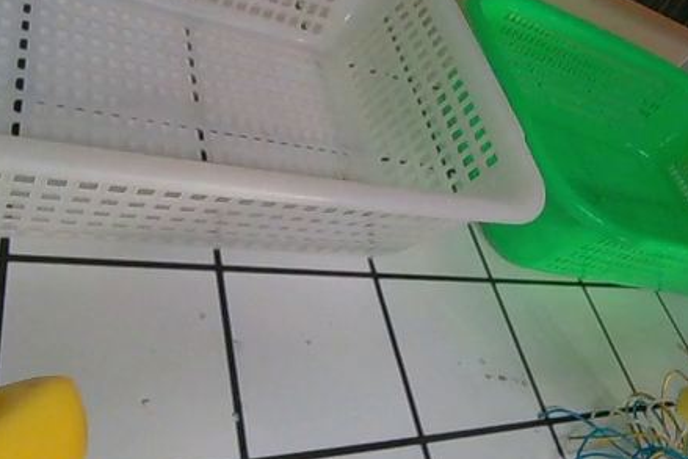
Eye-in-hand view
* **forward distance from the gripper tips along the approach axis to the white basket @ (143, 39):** 32.8 cm
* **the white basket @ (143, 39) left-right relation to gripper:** left
